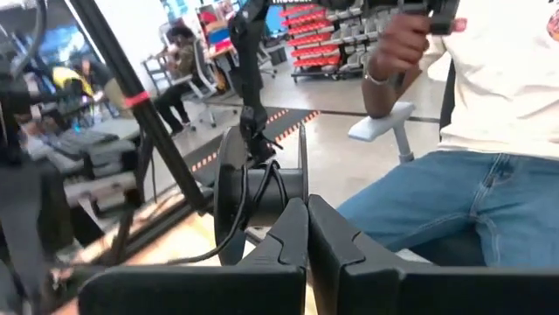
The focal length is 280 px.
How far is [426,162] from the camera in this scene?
2.483 ft

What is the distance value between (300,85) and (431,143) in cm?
263.3

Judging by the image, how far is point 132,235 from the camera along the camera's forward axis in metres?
0.735

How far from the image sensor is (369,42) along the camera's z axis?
338.3 centimetres

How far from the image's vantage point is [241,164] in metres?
0.129

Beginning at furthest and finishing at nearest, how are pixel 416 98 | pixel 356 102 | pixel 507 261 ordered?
pixel 356 102 > pixel 416 98 > pixel 507 261

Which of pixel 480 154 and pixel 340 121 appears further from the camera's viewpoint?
pixel 340 121

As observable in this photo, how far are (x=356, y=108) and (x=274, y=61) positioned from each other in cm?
286.8

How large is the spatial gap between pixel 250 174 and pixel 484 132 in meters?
0.799

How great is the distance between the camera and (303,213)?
3.42 inches

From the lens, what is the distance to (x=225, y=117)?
3953 millimetres

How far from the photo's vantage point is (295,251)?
0.208 feet

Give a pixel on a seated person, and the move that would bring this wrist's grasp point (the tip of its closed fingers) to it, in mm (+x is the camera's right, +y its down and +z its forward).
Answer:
[472,192], offset (429, 56, 539)

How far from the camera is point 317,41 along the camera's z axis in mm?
3787

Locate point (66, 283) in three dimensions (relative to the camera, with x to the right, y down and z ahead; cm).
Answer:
(-48.9, 28.1, 63.7)

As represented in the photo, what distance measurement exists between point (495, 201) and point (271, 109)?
10.949 feet

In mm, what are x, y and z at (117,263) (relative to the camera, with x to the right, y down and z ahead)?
(-391, 246, 668)

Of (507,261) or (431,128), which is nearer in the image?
(507,261)
